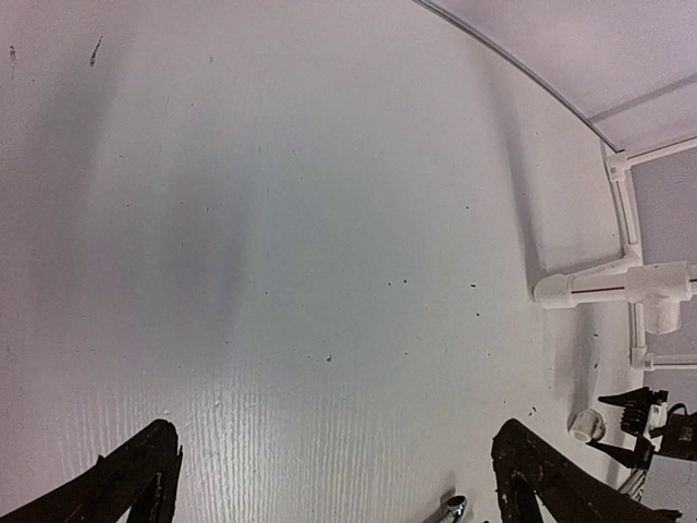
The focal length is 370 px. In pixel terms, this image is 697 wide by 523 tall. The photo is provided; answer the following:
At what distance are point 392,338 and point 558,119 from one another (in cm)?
44.7

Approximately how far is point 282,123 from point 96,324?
0.581 ft

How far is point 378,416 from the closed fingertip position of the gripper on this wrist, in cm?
17.4

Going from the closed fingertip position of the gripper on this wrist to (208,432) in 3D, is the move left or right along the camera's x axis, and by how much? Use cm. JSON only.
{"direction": "left", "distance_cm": 7.8}

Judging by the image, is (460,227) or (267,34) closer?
(267,34)

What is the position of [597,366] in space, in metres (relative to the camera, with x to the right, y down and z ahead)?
(0.385, 0.167, 0.444)

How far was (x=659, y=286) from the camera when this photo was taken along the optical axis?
23.2 cm

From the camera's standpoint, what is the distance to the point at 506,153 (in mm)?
378

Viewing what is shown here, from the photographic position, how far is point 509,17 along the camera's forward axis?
15.39 inches

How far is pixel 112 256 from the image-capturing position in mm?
183

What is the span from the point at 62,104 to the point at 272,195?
0.505 feet

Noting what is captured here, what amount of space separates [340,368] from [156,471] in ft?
0.571

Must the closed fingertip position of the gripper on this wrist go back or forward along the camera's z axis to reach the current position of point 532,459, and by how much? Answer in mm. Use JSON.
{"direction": "back", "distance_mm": 21}

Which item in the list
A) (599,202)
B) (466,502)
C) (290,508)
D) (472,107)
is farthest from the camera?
(599,202)

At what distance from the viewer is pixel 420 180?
30.3cm

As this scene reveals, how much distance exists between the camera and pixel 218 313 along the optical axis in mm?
209

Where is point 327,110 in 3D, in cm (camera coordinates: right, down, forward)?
(-0.9, -10.9, 26.7)

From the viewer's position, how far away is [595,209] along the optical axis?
1.623 feet

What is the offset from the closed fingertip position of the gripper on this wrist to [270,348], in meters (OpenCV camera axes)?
(-0.043, 0.006, 0.128)

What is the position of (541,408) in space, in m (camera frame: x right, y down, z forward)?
(0.232, 0.175, 0.357)

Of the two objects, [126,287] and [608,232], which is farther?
[608,232]

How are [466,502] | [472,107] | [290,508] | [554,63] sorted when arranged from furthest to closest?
[554,63], [472,107], [466,502], [290,508]

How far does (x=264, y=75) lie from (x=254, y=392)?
0.216 m

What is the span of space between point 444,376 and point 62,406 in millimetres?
276

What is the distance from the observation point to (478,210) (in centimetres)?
33.5

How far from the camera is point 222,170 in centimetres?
22.2
